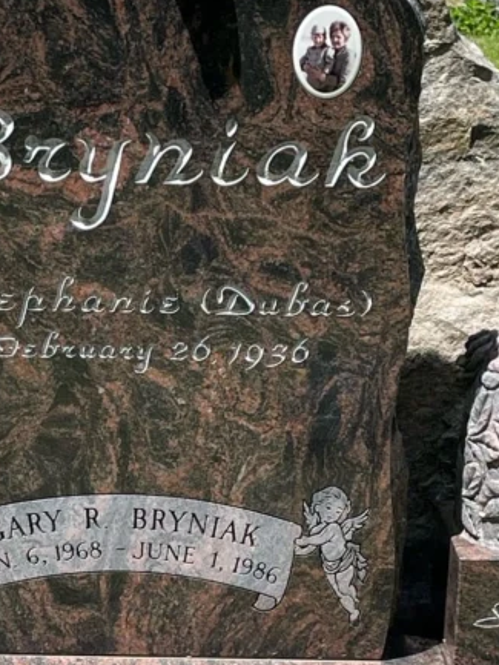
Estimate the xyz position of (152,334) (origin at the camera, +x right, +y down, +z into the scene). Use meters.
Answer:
(-0.21, 0.00, 4.09)

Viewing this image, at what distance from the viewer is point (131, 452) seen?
13.6 ft

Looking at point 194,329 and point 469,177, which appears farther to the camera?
point 469,177

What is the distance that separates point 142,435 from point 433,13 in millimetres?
1372

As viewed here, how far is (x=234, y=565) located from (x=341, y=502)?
0.28m

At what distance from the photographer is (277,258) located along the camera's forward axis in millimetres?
4062

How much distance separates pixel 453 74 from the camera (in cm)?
485

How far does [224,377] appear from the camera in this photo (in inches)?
162

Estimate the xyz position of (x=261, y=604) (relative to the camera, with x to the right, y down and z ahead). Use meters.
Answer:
(0.03, 0.60, 4.23)

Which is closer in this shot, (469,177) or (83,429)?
(83,429)

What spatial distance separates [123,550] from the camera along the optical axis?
165 inches

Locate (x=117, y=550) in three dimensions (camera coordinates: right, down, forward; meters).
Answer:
(-0.29, 0.48, 4.19)

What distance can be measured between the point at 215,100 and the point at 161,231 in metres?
0.29

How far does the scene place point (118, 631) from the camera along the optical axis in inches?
167

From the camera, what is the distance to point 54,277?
405 cm

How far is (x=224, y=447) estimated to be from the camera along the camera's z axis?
4.16 metres

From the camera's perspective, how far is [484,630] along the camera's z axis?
4.22m

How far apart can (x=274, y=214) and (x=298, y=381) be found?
0.37 m

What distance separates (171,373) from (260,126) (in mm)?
561

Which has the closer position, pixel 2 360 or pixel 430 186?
pixel 2 360

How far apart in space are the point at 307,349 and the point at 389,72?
605 mm
